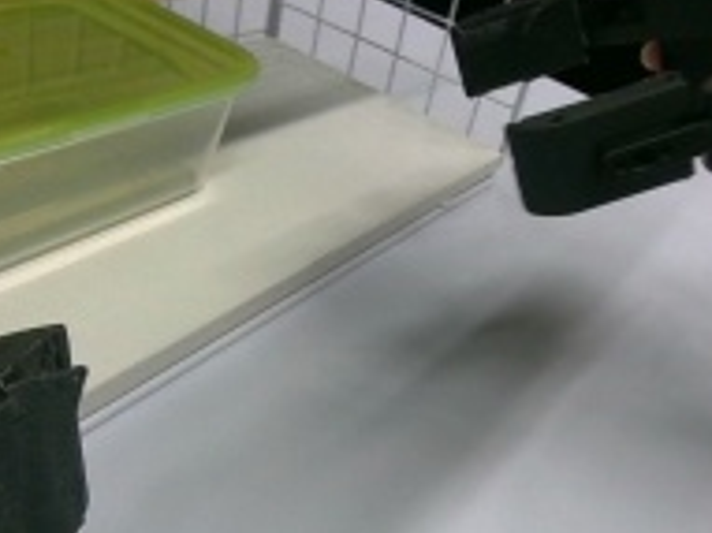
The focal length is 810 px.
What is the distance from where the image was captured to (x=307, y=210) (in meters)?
0.324

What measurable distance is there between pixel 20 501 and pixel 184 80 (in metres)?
0.222

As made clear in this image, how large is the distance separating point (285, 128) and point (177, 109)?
10.9 centimetres

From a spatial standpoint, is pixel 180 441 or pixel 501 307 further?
pixel 501 307

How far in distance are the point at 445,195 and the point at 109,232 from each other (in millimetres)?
153

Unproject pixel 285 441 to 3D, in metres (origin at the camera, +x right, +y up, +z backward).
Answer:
(-0.021, -0.052, -0.240)

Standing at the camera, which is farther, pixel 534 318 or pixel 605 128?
pixel 534 318

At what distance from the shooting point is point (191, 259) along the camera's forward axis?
0.281 m

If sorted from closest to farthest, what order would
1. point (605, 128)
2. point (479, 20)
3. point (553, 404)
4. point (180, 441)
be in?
point (605, 128), point (180, 441), point (479, 20), point (553, 404)

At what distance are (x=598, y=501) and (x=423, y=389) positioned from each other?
0.067 metres

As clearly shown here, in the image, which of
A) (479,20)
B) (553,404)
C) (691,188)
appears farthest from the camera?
(691,188)

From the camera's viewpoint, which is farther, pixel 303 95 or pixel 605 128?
pixel 303 95

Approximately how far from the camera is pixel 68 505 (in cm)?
8.6

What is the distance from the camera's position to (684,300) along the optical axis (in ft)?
1.180

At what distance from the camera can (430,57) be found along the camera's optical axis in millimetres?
513

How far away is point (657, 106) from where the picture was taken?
7.04 inches

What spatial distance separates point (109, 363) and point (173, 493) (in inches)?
1.68

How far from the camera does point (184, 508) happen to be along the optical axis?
0.698ft

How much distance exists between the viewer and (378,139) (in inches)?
15.33

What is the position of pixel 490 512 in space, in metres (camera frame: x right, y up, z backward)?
(0.040, -0.073, -0.233)

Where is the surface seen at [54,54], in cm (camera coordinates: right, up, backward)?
(-11.6, 8.1, -32.6)

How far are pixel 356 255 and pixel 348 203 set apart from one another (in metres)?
0.025

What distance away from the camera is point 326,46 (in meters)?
0.472
